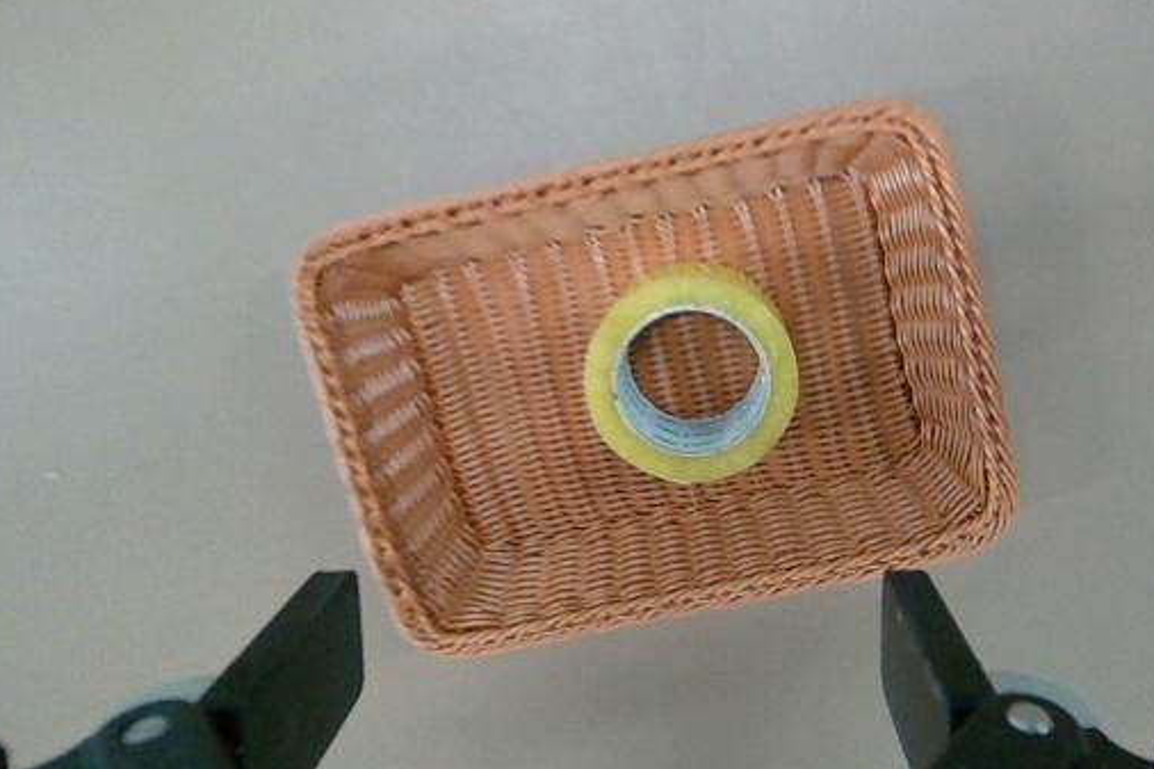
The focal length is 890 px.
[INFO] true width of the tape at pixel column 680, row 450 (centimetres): 10.9
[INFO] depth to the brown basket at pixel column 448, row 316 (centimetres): 50.9
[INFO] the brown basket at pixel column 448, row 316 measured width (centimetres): 24.2
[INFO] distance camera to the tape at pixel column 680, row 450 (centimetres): 46.7
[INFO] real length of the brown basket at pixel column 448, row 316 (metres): 0.339
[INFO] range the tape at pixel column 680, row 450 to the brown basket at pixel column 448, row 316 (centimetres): 15.6
